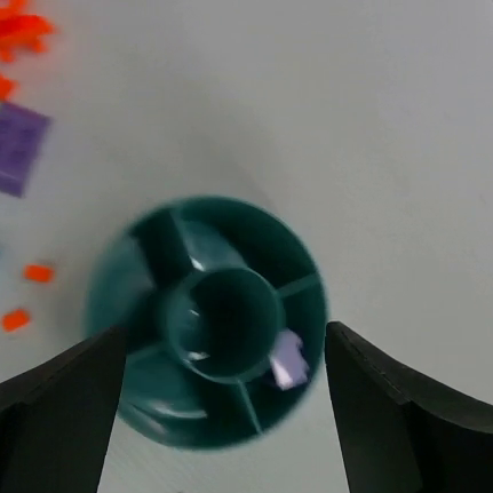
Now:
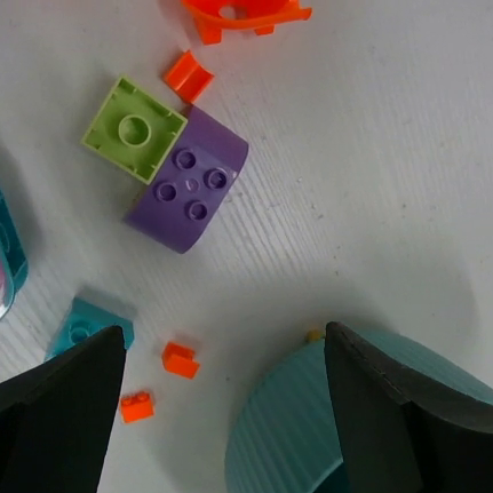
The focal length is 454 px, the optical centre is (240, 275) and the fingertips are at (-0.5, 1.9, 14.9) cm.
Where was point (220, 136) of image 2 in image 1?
[29, 114]
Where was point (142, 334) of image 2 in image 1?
[10, 264]
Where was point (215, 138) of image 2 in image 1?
[25, 116]
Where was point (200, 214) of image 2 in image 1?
[24, 158]
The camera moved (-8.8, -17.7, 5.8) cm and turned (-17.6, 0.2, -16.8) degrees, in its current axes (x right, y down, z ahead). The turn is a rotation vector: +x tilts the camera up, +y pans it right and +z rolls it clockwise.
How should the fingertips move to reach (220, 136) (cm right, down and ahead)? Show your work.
In image 1: (29, 114)
Lens distortion: small
Without the rotation = (29, 114) rotated by (17.6, -0.2, 16.8) degrees = (73, -139)
Shift in y = -139 - 136 = -275 px
Pixels from centre = -139 - 275 = -414 px
Depth = (focal length * move down - pixels from centre * move ahead) / shift = (454 * (-17.7) - (-414) * 5.8) / (-275) = (-8035.8 - (-2401.2)) / (-275) = -5634.6 / (-275) = 20.5 cm
Right of the camera = (x - centre x) * depth / focal length = (220 - 240) * 20.5 / 454 = -0.9 cm
Down from the camera = (y - centre y) * depth / focal length = (136 - 275) * 20.5 / 454 = -6.3 cm
Offset = (right, down, depth) - fingertips = (-0.9, -6.3, 20.5) - (-0.5, 1.9, 14.9) = (-0.4, -8.2, 5.6) cm
Between the fingers? no
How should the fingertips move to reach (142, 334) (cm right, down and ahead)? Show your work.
In image 1: (10, 264)
Lens distortion: small
Without the rotation = (10, 264) rotated by (17.6, -0.2, 16.8) degrees = (25, 46)
Shift in y = 46 - 334 = -288 px
Pixels from centre = 46 - 275 = -229 px
Depth = (focal length * move down - pixels from centre * move ahead) / shift = (454 * (-17.7) - (-229) * 5.8) / (-288) = (-8035.8 - (-1328.2)) / (-288) = -6707.6 / (-288) = 23.3 cm
Right of the camera = (x - centre x) * depth / focal length = (142 - 240) * 23.3 / 454 = -5.0 cm
Down from the camera = (y - centre y) * depth / focal length = (334 - 275) * 23.3 / 454 = 3.0 cm
Offset = (right, down, depth) - fingertips = (-5.0, 3.0, 23.3) - (-0.5, 1.9, 14.9) = (-4.5, 1.1, 8.4) cm
Between the fingers? no
